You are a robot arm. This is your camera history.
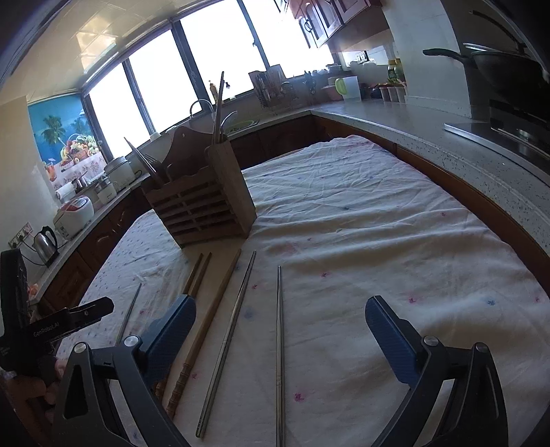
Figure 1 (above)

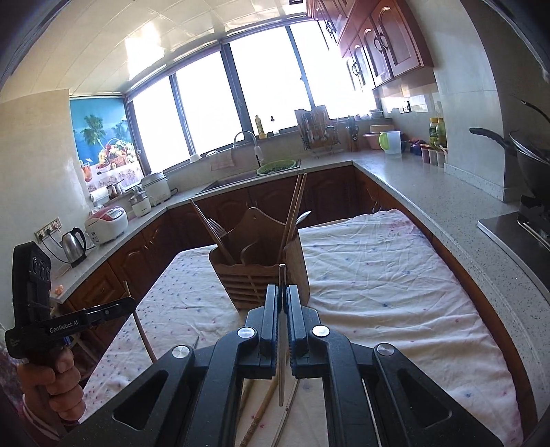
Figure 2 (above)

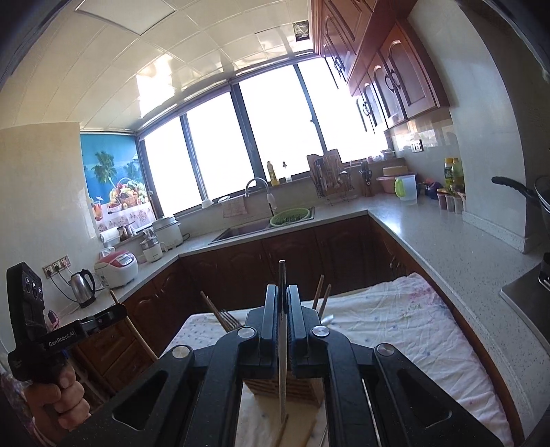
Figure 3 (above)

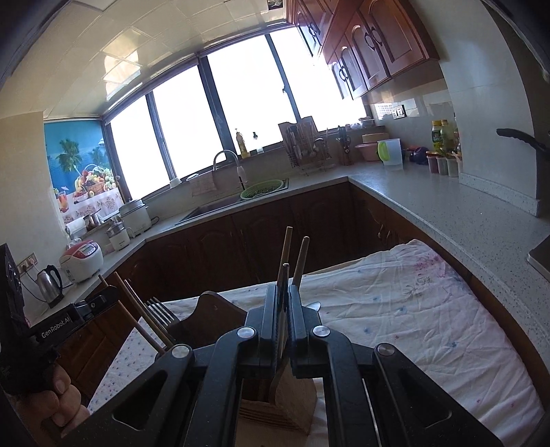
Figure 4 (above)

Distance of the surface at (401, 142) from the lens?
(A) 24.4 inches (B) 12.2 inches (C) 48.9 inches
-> C
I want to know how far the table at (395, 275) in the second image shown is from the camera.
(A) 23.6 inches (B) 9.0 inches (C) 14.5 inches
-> C
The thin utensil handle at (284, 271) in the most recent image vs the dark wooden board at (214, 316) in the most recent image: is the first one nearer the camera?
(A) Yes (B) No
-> A
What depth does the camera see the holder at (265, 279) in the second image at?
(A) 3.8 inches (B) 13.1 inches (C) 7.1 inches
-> B
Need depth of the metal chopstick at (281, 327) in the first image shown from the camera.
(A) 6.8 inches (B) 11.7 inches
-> A
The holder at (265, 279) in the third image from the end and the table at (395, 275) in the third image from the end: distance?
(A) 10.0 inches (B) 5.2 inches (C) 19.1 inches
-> A
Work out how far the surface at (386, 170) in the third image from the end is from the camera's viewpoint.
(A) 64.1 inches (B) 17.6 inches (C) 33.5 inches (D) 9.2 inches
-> C
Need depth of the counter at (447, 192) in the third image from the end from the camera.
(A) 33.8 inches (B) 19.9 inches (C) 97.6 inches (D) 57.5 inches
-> B
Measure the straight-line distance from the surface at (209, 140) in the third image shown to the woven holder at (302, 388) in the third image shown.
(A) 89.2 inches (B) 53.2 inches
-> A
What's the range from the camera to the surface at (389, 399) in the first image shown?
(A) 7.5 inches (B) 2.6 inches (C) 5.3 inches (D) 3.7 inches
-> D
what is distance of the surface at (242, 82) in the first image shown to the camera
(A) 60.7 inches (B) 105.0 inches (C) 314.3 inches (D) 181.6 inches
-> A
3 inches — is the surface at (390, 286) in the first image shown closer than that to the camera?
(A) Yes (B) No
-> B
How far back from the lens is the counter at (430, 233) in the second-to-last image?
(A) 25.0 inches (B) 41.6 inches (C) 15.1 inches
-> A
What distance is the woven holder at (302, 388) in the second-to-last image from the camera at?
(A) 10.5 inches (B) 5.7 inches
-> A
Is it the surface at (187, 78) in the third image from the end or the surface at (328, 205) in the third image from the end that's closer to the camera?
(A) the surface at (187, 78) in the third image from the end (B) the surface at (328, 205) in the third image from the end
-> B
